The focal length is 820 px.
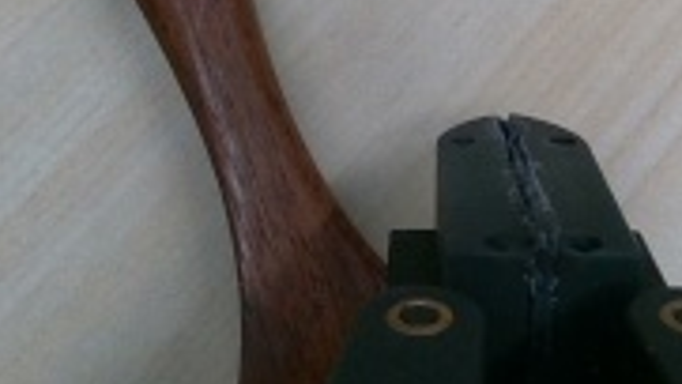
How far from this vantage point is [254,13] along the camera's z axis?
117 millimetres

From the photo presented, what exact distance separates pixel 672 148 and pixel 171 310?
7.7cm

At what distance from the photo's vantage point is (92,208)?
123mm

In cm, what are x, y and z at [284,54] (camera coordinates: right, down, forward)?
(-0.8, -2.1, 12.4)

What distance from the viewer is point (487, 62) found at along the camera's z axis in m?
0.12

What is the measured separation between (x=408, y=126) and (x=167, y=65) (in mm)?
37

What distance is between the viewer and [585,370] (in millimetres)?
78

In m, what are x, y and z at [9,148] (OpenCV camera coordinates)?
(-0.048, -0.007, 0.125)

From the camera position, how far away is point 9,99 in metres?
0.12

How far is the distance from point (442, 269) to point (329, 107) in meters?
0.05

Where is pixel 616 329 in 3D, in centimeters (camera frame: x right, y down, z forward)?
(2.5, 1.3, 7.4)

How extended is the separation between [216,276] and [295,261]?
31mm

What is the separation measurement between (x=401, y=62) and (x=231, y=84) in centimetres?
2.7

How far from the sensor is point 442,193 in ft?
0.28

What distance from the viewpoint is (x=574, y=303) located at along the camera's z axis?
76mm

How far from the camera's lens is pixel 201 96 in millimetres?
112

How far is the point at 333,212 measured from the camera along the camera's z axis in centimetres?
9.8
